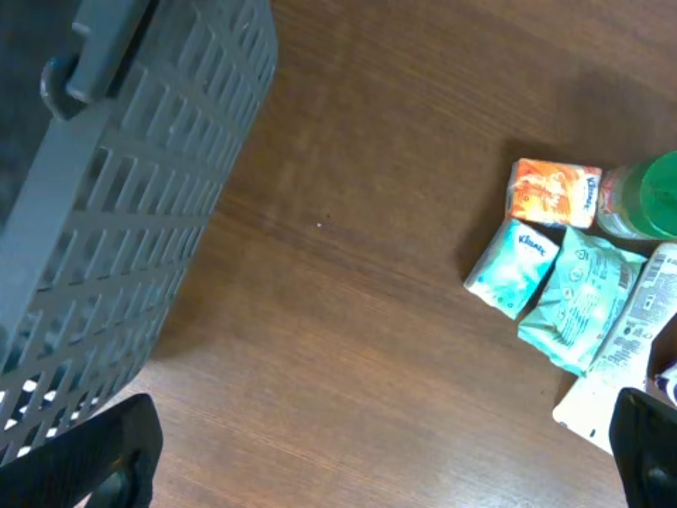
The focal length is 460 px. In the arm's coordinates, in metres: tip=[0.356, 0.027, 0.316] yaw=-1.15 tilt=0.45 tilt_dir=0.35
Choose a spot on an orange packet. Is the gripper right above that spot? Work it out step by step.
Orange packet: pixel (552, 189)
Spot straight below the gripper: (377, 288)
Offset right in the picture ≈ 0.150 m
Offset up in the picture ≈ 0.088 m
Picture right, in the arm's axes = (cos(yaw), sin(yaw)) = (cos(-1.15), sin(-1.15)) = (0.408, -0.913)
Picture up, in the arm's axes = (-sin(yaw), cos(yaw)) = (0.913, 0.408)
Move = offset right × picture right + offset up × picture up = 0.150 × (0.408, -0.913) + 0.088 × (0.913, 0.408) = (0.142, -0.101) m
New position = tip + move = (0.356, 0.027) + (0.142, -0.101) = (0.498, -0.074) m
Distance to move = √(0.142² + (-0.101)²) = 0.174 m
Lined up (within 0.02 m)? 0.174 ≥ 0.02, so no
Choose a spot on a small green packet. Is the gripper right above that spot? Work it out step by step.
Small green packet: pixel (595, 273)
Spot straight below the gripper: (377, 288)
Offset right in the picture ≈ 0.183 m
Offset up in the picture ≈ 0.017 m
Picture right, in the arm's axes = (cos(yaw), sin(yaw)) = (cos(-1.15), sin(-1.15)) = (0.408, -0.913)
Picture up, in the arm's axes = (-sin(yaw), cos(yaw)) = (0.913, 0.408)
Move = offset right × picture right + offset up × picture up = 0.183 × (0.408, -0.913) + 0.017 × (0.913, 0.408) = (0.090, -0.160) m
New position = tip + move = (0.356, 0.027) + (0.090, -0.160) = (0.446, -0.133) m
Distance to move = √(0.090² + (-0.160)²) = 0.184 m
Lined up (within 0.02 m)? 0.184 ≥ 0.02, so no
